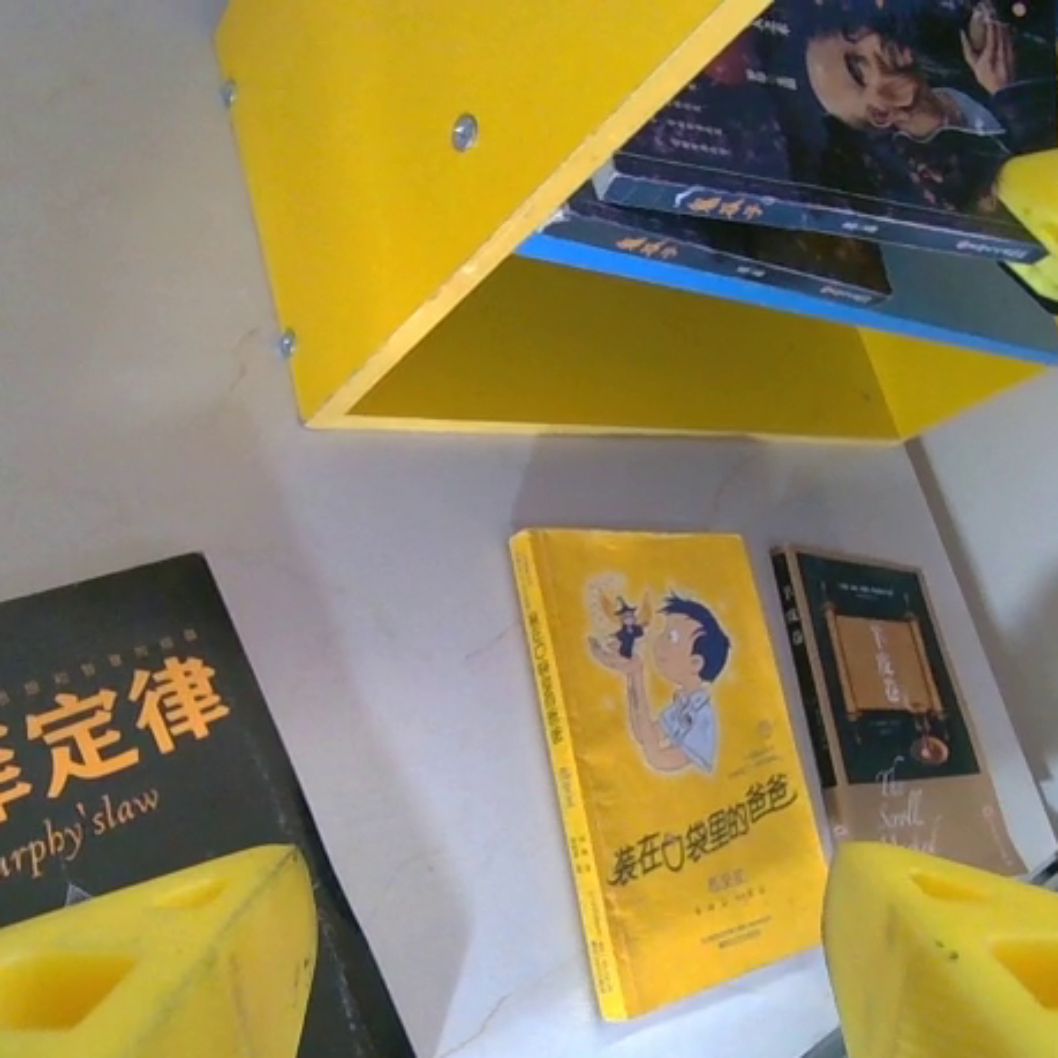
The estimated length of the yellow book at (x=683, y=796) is 0.208 meters.
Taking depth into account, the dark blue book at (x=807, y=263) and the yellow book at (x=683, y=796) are 0.238 meters apart.
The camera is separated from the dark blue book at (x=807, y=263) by 0.369 meters.
